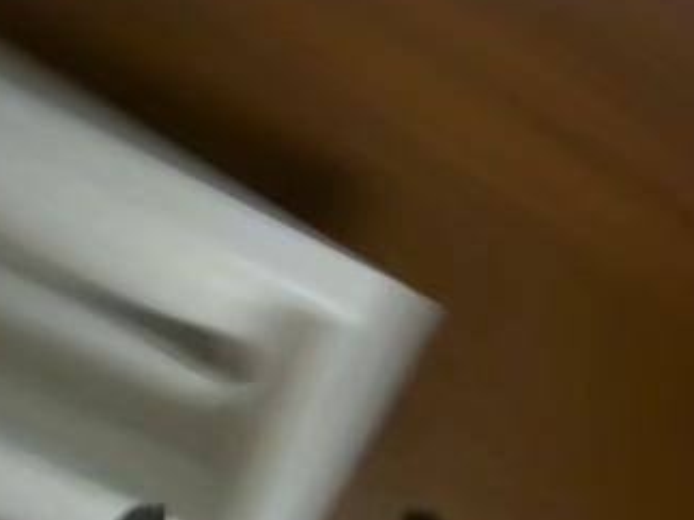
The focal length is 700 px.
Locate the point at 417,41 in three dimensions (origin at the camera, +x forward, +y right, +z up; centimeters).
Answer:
(32.1, 3.1, 9.8)

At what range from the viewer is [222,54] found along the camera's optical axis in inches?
11.80

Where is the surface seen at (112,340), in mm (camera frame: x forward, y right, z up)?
(280, -97, -33)

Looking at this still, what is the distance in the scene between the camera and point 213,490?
11.30 inches

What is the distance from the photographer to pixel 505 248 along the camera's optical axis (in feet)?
1.075

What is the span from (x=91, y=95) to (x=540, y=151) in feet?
0.663

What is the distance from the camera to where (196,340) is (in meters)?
0.288

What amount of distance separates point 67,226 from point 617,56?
26.3 centimetres

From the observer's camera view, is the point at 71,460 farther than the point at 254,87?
No

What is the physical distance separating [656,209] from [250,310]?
0.199 m

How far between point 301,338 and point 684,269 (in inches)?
7.43

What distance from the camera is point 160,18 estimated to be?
294mm

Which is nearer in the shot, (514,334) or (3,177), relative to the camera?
(3,177)

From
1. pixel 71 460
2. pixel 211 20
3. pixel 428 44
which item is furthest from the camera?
pixel 428 44

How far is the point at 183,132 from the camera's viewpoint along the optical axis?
0.295 meters

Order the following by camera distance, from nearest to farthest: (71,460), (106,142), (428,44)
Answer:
(106,142), (71,460), (428,44)

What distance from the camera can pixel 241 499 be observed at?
0.290 m

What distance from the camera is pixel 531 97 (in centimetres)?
33.3

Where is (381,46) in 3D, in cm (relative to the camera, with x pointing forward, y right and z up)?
(31.7, 1.4, 9.5)

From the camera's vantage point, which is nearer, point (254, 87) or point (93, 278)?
point (93, 278)

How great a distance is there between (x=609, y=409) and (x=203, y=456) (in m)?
0.190

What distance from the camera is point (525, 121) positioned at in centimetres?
33.2

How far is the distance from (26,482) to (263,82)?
196 millimetres
